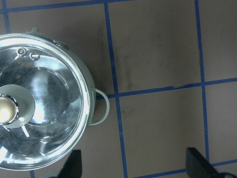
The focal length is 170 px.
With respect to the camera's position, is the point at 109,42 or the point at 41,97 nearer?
the point at 41,97

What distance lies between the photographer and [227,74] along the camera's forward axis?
46.7 cm

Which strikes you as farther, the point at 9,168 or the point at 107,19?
the point at 107,19

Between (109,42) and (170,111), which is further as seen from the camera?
(170,111)

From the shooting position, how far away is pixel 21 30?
41.5 centimetres

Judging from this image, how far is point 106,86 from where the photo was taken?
0.443 meters

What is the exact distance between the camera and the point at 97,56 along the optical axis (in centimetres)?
43.4

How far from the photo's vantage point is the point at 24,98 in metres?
0.266

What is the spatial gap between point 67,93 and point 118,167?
256 millimetres

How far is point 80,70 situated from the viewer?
301mm

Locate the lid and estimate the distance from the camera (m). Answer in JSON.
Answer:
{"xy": [56, 92], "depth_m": 0.352}

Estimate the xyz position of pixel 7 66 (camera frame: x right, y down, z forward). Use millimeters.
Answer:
(-222, -42, 335)

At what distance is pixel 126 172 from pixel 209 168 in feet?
1.313

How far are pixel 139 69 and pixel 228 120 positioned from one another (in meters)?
0.291

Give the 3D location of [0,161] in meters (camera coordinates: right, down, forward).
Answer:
(-0.218, 0.135, 0.309)

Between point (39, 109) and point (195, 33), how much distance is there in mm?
420

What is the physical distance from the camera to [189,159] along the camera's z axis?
5.43 inches

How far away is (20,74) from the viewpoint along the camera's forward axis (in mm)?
343
